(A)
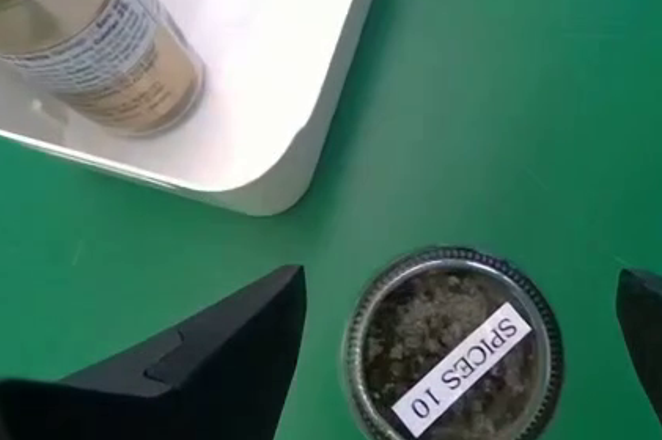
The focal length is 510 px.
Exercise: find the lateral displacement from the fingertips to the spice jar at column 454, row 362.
Right 3 mm
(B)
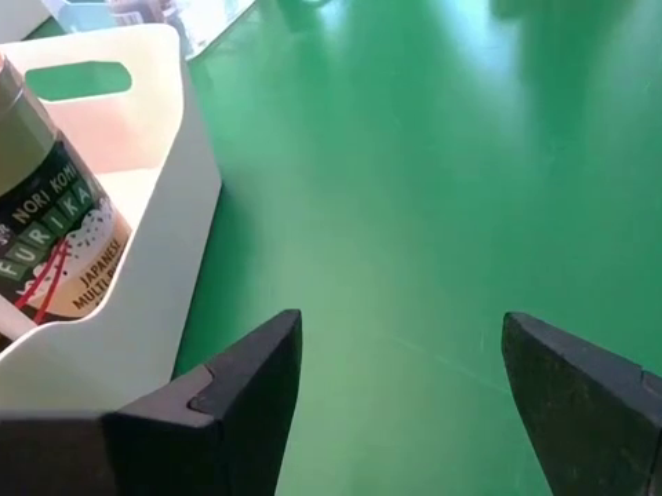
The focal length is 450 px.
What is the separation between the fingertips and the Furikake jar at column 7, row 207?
106 mm
